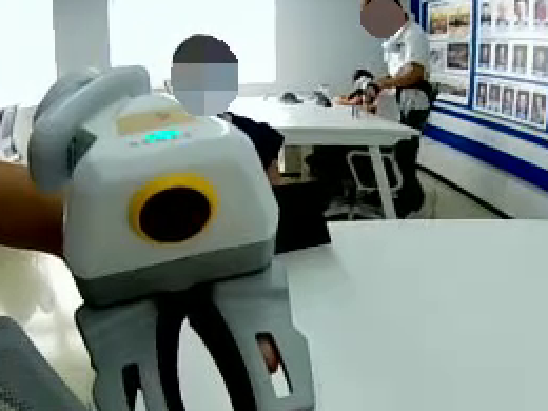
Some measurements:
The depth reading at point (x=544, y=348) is 0.46m.
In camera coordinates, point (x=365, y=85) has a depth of 2.82m.
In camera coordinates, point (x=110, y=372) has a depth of 0.14m.
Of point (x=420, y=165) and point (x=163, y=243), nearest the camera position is point (x=163, y=243).
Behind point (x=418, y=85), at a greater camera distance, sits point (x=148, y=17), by 1.54m.
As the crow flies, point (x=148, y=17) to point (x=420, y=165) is 3.26m.
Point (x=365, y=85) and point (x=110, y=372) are 2.89m apart.
